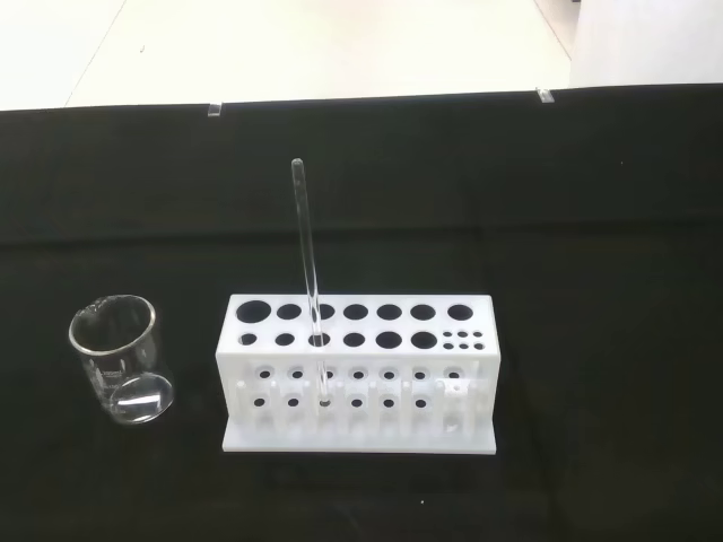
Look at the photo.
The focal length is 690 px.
- Please report the distance between the lens and the spot at x=218, y=484. In centimetres, please. Digits only.
= 56.1
- Please report the distance between the lens and the spot at x=17, y=344. In centimetres, please. Digits only.
= 68.1
- Please report the distance between the lens and the spot at x=318, y=307. In centimetres, please. Digits only.
= 54.8
- Please report the distance between the lens and the spot at x=680, y=208. In centimetres, please. Digits only.
= 83.9
- Please report the distance between the lens and the spot at x=695, y=116. In centimetres, please. Digits only.
= 100.5
- Please report the distance between the lens and the spot at x=577, y=113. In centimetres, please. Digits only.
= 101.8
- I'm wondering how far the spot at x=577, y=113 is from the spot at x=400, y=26. In centimetres, please. Digits only.
= 213.3
- Distance, the spot at x=218, y=484 to the spot at x=318, y=307 in centimetres? Digits only.
= 16.6
